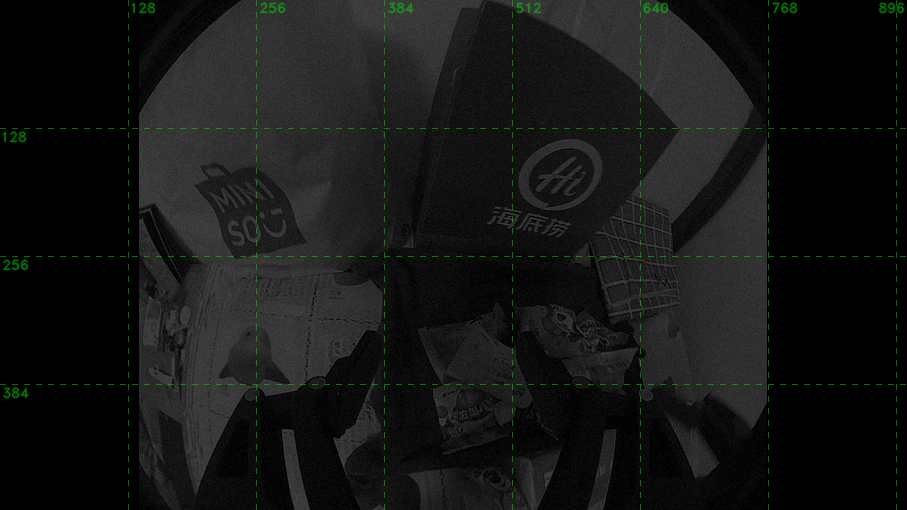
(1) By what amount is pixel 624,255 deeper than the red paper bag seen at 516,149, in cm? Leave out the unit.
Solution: 15.1
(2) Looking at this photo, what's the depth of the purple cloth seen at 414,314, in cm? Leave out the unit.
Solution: 24.6
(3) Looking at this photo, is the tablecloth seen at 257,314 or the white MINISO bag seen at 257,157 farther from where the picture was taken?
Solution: tablecloth
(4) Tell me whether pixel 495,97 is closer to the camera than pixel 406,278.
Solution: yes
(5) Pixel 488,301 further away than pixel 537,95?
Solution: yes
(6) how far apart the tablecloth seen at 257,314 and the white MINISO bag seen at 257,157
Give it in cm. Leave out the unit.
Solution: 18.0
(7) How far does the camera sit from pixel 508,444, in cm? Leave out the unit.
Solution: 17.5
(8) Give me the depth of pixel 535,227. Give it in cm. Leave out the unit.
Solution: 25.0
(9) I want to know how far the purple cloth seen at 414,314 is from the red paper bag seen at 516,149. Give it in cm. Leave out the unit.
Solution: 18.3
